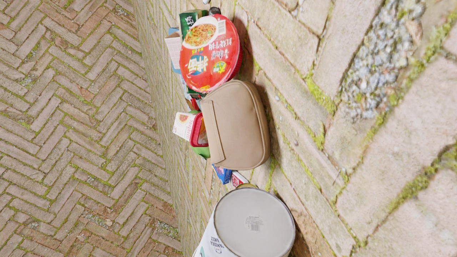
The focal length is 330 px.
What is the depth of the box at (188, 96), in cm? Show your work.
Opposite edges: (179, 74), (198, 112)
Physical size ≈ 17.1 cm
Size in the image = √((198 − 179)² + (112 − 74)²) = 42 px
Depth = focal length × physical size ÷ size in the image = 330 × 17.1 ÷ 42 = 134.4 cm
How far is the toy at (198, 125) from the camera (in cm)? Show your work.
Opposite edges: (193, 98), (204, 158)
Physical size ≈ 23.2 cm
Size in the image = √((204 − 193)² + (158 − 98)²) = 61 px
Depth = focal length × physical size ÷ size in the image = 330 × 23.2 ÷ 61 = 125.5 cm
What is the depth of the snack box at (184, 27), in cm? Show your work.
Opposite edges: (193, 9), (193, 93)
Physical size ≈ 25.6 cm
Size in the image = 93 − 9 = 84 px
Depth = focal length × physical size ÷ size in the image = 330 × 25.6 ÷ 84 = 100.6 cm
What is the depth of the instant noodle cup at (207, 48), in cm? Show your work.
Opposite edges: (210, 15), (209, 92)
Physical size ≈ 19.2 cm
Size in the image = √((210 − 209)² + (92 − 15)²) = 77 px
Depth = focal length × physical size ÷ size in the image = 330 × 19.2 ÷ 77 = 82.3 cm
